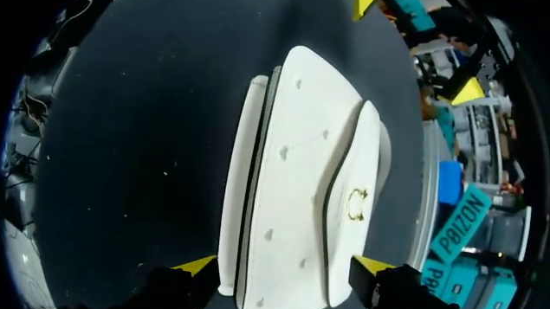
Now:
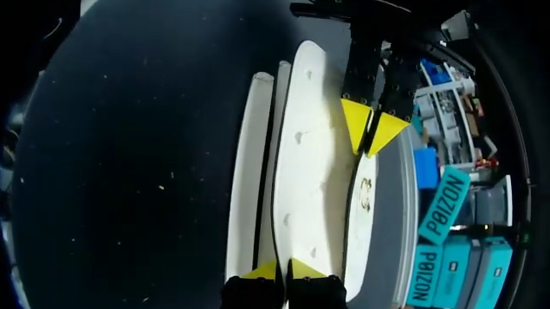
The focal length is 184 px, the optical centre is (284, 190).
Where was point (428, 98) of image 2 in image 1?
[464, 110]
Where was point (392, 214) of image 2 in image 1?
[403, 224]
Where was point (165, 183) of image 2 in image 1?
[168, 170]
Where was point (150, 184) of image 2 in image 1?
[156, 171]
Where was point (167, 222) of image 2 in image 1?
[167, 203]
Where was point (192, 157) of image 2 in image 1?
[195, 148]
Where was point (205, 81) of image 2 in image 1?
[215, 77]
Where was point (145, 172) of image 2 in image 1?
[152, 159]
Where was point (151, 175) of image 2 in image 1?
[157, 162]
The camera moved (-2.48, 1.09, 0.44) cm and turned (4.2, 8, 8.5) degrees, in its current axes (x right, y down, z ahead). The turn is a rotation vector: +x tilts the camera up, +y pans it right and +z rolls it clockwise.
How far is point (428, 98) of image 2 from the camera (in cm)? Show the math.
Same point in image 1: (464, 110)
Lens distortion: too large to triangulate
Depth ≈ 179.3 cm
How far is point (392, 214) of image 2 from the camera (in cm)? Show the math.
Same point in image 1: (403, 224)
Lens distortion: too large to triangulate
Depth ≈ 36.9 cm
